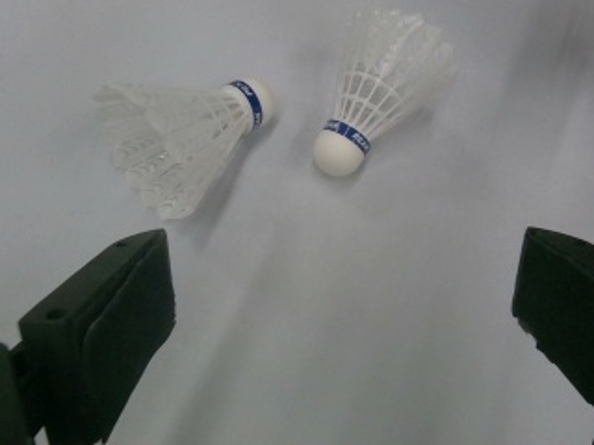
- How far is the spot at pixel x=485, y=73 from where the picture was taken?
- 25.6 cm
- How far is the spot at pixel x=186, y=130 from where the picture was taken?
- 15.7 cm
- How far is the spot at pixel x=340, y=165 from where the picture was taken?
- 19.9 cm
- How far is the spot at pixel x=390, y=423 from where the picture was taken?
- 18.4 cm
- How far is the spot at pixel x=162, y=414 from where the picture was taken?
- 17.0 cm
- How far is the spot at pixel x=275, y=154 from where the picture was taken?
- 21.5 cm
